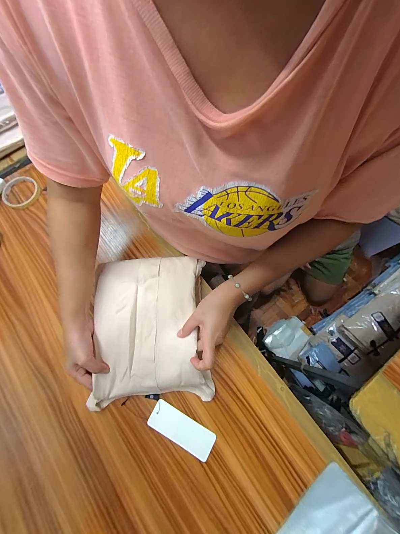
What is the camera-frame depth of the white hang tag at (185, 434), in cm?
38.0
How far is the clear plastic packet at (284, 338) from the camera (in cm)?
117.7
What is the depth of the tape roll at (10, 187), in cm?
52.2
